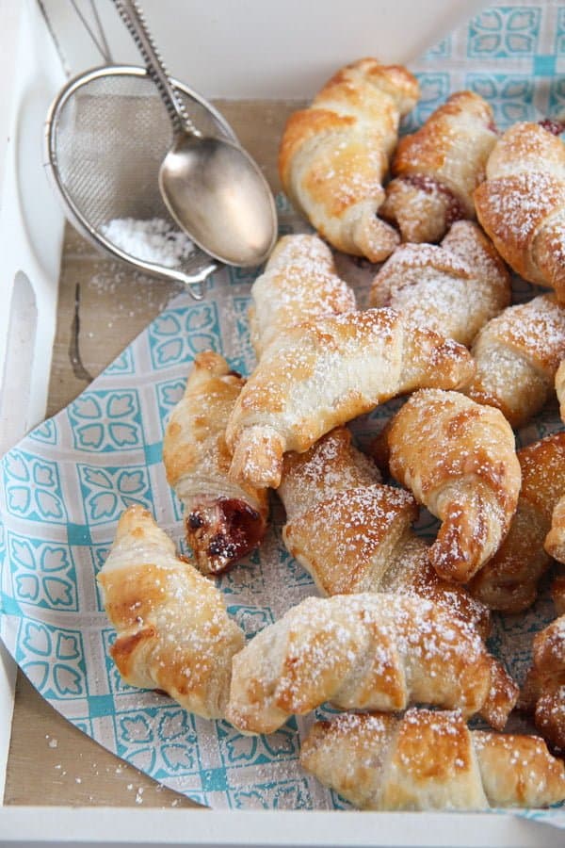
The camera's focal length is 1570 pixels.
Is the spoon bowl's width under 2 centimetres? No.
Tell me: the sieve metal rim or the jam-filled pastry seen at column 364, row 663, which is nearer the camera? The jam-filled pastry.
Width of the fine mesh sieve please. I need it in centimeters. 9.0 centimetres.
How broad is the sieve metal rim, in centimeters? 8.8 centimetres.
